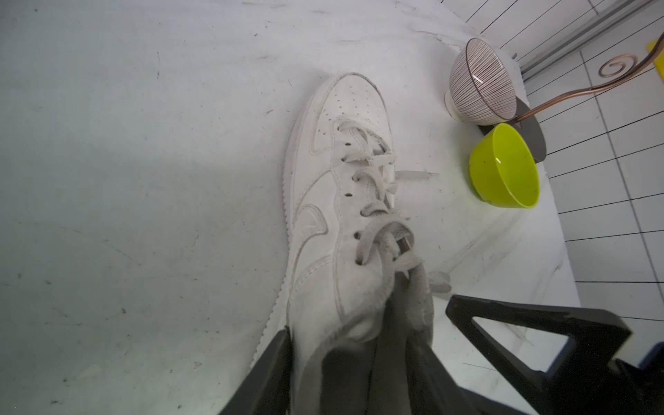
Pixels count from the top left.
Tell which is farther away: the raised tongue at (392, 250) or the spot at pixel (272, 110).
The spot at pixel (272, 110)
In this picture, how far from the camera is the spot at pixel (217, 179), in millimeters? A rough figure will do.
167 mm
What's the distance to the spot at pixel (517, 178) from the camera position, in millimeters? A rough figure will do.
348 mm
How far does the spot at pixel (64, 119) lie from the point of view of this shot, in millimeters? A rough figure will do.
133 mm
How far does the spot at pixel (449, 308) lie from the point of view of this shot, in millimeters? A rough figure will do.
152 mm
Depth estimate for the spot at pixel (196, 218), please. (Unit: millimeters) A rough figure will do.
155 mm
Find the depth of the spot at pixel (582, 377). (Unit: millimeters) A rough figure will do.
118 mm
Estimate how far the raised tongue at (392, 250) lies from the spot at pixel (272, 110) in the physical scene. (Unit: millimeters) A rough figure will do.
167 mm
